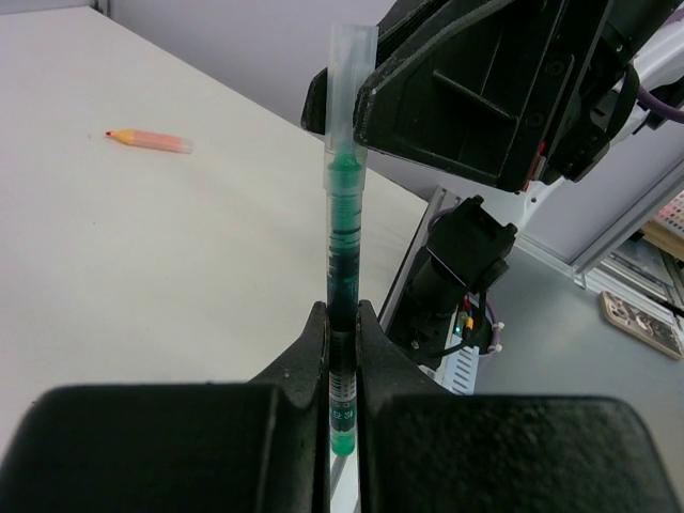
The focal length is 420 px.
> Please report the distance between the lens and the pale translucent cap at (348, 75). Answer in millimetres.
That's 96mm.
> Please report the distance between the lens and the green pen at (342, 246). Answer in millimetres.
That's 117mm.
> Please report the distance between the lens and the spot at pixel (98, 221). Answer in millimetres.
That's 434mm.
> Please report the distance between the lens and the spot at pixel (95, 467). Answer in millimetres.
That's 31mm.
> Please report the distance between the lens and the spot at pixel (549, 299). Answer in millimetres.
That's 662mm.
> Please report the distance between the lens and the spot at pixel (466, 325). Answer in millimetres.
That's 539mm.
